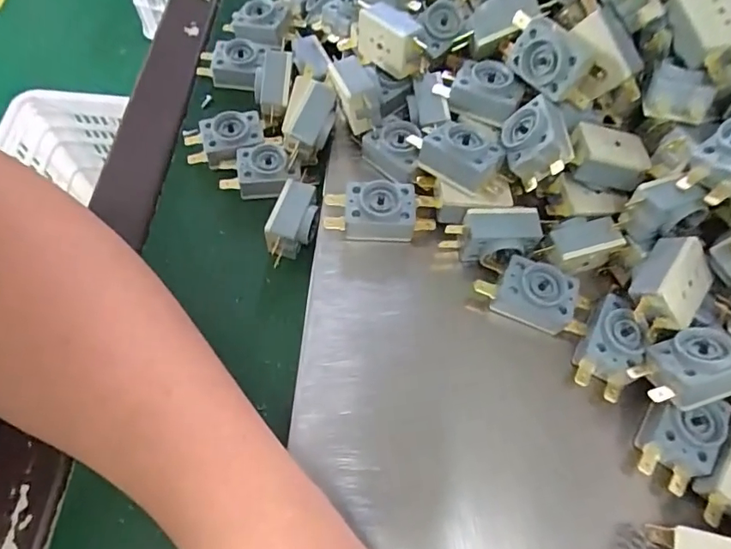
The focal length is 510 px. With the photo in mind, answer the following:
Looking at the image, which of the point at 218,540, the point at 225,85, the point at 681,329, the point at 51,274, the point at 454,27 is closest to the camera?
the point at 218,540

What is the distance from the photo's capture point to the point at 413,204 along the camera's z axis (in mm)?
268

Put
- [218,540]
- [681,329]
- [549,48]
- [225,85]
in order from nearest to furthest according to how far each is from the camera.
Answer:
[218,540]
[681,329]
[549,48]
[225,85]

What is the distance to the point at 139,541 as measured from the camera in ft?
0.753

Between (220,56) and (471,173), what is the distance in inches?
7.93

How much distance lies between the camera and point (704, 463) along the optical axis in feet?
0.723

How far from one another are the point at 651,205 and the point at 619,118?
2.79 inches

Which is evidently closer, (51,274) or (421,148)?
(51,274)

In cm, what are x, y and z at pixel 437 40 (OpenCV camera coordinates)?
(4.3, -13.8, 30.1)

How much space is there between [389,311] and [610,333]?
4.19 inches

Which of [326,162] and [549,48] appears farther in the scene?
[326,162]

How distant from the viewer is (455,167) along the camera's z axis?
10.14 inches

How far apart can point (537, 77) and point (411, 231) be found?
0.338ft

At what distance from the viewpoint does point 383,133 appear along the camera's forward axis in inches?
11.29

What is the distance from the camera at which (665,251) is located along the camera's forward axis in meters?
0.238

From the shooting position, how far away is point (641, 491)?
23.5 centimetres

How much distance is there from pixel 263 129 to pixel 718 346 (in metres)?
0.271

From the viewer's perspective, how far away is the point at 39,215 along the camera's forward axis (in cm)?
22.6

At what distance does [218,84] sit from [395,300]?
8.15 inches

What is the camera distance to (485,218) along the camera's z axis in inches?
10.21

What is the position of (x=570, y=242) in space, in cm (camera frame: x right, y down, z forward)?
(10.3, -1.6, 25.5)

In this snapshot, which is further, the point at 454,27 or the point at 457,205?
the point at 454,27

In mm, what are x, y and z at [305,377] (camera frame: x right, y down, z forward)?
(-29, 49, 242)
